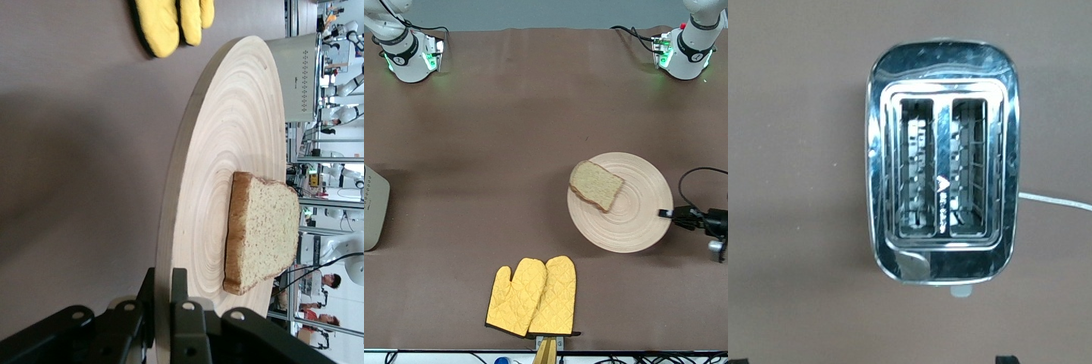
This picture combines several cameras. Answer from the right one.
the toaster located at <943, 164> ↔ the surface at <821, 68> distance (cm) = 27
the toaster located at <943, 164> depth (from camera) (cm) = 42
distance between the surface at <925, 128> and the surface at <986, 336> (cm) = 33
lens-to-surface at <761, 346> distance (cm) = 62
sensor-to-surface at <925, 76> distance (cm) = 41
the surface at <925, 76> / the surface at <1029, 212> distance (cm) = 29
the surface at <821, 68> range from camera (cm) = 59
